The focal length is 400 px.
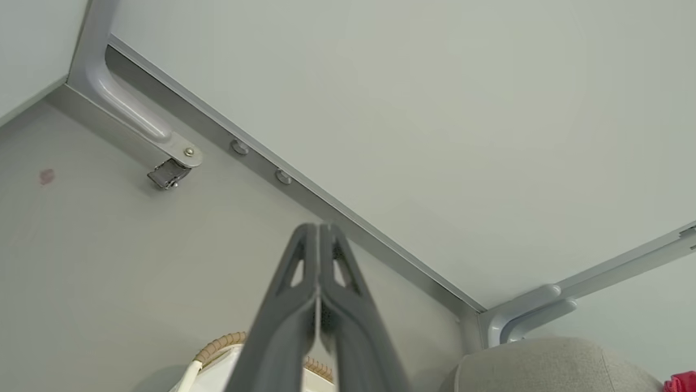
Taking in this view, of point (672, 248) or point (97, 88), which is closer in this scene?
point (97, 88)

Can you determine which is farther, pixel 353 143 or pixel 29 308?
pixel 353 143

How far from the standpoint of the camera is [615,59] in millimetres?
563

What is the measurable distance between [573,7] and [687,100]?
0.227 m

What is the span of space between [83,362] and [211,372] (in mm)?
159

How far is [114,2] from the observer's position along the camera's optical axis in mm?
442

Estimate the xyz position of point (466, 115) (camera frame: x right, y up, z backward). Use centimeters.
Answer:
(18.3, 12.4, -63.3)

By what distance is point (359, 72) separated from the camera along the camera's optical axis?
604mm

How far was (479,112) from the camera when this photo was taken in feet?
2.061

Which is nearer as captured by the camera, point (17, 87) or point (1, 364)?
point (1, 364)

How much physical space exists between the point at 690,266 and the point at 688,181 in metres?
0.218

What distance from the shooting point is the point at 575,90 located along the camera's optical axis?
59.6 cm

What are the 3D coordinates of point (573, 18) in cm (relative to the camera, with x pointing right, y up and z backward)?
(28.7, 22.7, -53.5)

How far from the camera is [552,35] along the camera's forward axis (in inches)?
21.66

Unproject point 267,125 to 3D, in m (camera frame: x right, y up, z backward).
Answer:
(-0.138, 0.122, -0.675)

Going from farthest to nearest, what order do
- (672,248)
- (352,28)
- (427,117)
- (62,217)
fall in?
(672,248) → (427,117) → (352,28) → (62,217)

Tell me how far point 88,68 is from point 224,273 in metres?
0.342

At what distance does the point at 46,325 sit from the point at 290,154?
44.9cm

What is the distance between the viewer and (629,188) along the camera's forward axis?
69.2 cm

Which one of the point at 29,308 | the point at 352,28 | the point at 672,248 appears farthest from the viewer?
the point at 672,248

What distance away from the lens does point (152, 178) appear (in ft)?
1.780

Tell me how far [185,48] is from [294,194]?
1.125 ft

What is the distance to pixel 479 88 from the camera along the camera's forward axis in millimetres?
604
